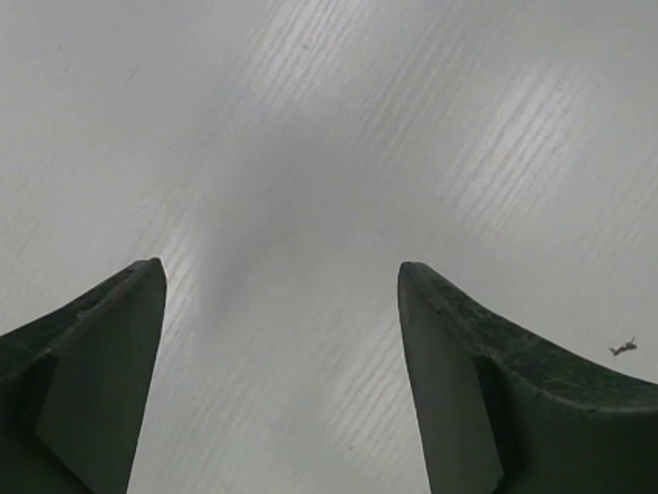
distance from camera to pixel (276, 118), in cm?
About 25.1 cm.
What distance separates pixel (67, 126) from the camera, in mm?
About 242 mm.
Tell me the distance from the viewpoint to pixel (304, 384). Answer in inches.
About 10.3 in.
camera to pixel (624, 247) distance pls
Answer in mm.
About 271 mm.
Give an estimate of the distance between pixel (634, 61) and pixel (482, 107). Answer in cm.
About 7.2 cm.
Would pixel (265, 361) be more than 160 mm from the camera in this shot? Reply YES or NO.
YES.
